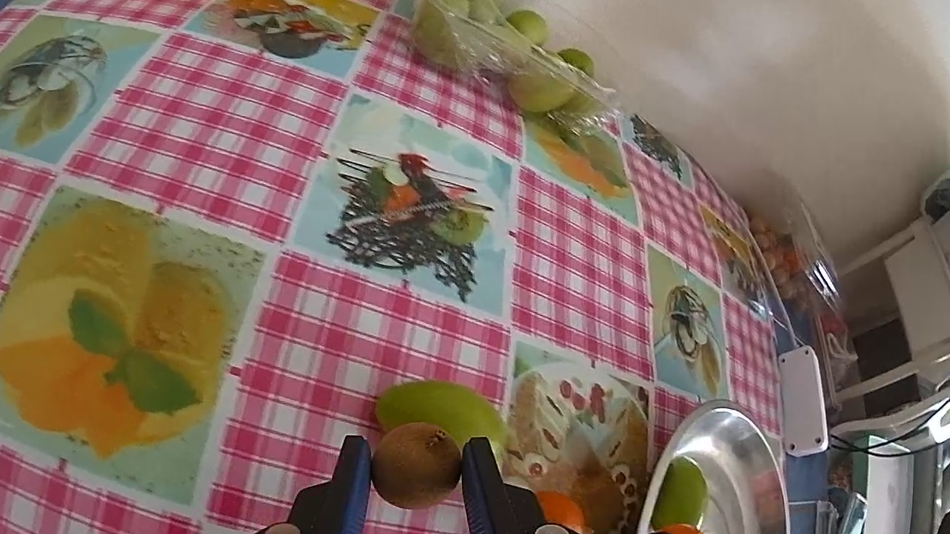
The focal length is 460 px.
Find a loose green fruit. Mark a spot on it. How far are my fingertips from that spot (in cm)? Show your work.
Where the fingertips would meet: at (409, 447), depth ~ 13.1 cm
Loose green fruit: at (440, 407), depth ~ 17.1 cm
Forward = object depth - fingertip depth = 17.1 - 13.1 = 4.0 cm
Right of the fingertips ~ 1.1 cm
Down from the fingertips ~ -0.5 cm
Straight-line distance = sqrt(forward**2 + right**2 + down**2) = sqrt(4.0**2 + 1.1**2 + (-0.5)**2) = 4.2 cm
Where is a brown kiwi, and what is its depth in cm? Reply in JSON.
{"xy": [415, 464], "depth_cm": 11.6}
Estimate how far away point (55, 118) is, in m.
0.167
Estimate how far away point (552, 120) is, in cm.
33.6
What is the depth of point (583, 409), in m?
0.240
